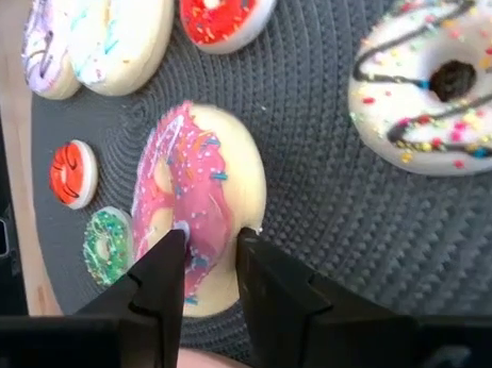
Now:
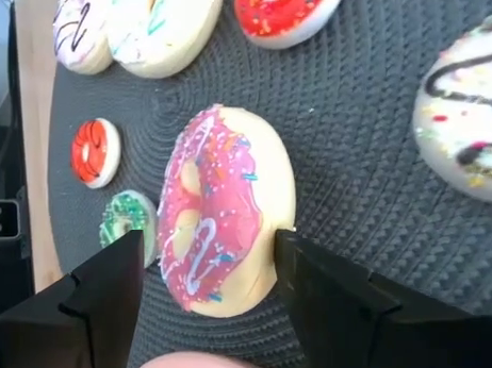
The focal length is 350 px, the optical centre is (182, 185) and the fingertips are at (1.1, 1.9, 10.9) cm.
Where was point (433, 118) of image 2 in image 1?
[363, 101]
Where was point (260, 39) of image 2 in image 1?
[207, 46]
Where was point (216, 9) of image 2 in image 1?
[167, 23]
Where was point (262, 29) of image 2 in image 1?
[206, 36]
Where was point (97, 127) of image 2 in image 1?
[72, 149]
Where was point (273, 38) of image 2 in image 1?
[218, 44]
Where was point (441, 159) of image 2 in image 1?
[375, 138]
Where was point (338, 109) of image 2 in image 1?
[287, 104]
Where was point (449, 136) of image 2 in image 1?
[378, 116]
